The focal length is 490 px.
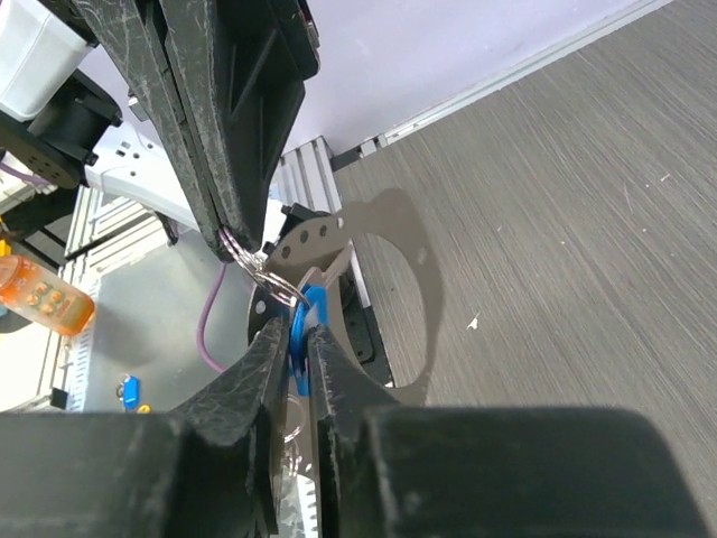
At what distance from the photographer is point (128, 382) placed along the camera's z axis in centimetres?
65.8

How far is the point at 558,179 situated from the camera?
1.894 feet

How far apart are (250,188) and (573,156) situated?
21.11 inches

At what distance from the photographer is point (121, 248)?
85.4 cm

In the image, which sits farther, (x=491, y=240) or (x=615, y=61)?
(x=615, y=61)

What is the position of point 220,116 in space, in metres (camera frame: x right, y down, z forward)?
(-0.038, -0.042, 0.129)

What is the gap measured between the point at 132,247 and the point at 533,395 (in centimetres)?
70.1

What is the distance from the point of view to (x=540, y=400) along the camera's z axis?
46.0cm

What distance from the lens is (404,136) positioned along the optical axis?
73.8 cm

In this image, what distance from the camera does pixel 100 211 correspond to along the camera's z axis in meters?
0.954

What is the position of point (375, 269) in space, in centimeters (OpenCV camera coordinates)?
(2.0, 0.1, 60.9)

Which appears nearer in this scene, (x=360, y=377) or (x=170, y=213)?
(x=360, y=377)

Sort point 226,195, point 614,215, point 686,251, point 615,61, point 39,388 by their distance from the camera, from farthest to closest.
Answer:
point 39,388, point 615,61, point 614,215, point 686,251, point 226,195

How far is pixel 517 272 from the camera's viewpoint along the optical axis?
536 millimetres

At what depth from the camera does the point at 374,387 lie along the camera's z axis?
0.094 meters

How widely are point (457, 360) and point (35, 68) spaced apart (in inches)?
17.68

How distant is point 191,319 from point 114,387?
0.496 ft
